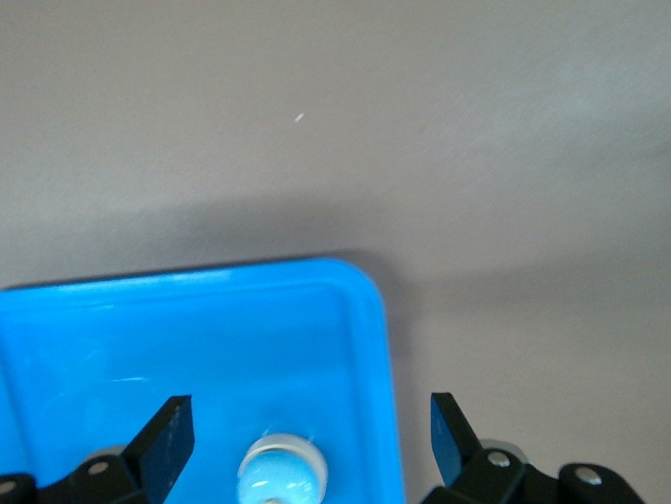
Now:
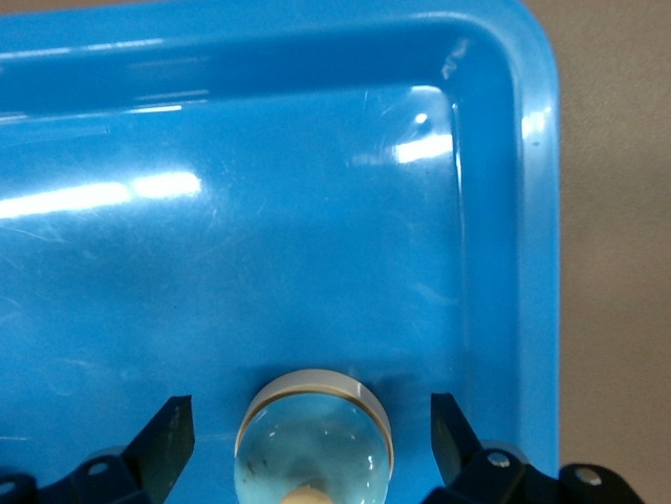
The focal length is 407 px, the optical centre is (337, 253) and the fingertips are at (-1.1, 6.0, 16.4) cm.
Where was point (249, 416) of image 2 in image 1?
[246, 460]
